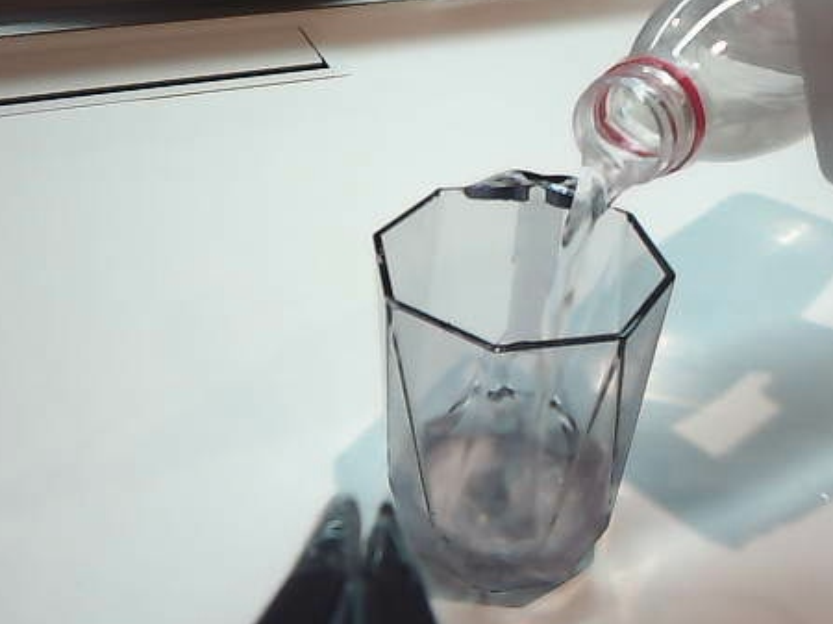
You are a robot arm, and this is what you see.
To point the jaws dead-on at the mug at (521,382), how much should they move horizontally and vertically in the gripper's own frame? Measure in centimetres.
2.6 centimetres to the right / 5.8 centimetres down
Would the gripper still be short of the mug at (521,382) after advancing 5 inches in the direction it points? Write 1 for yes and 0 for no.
0
